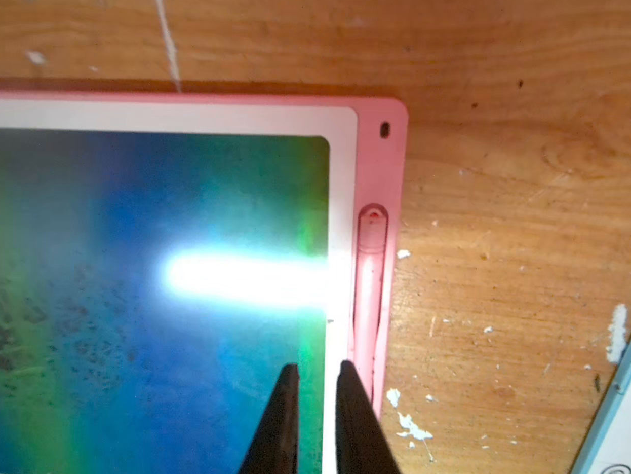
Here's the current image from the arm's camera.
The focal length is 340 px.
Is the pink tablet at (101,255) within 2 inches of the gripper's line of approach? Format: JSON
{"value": false}
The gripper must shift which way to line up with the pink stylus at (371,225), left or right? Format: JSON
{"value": "right"}
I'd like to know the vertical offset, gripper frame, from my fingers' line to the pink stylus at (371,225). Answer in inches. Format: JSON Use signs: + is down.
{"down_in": -0.9}
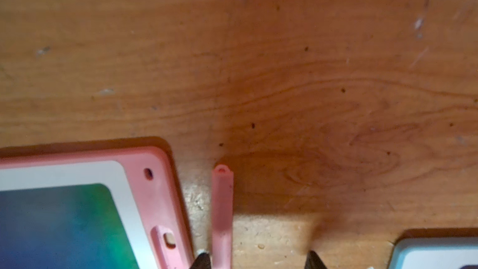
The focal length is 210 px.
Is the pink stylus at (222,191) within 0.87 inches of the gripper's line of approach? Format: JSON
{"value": false}
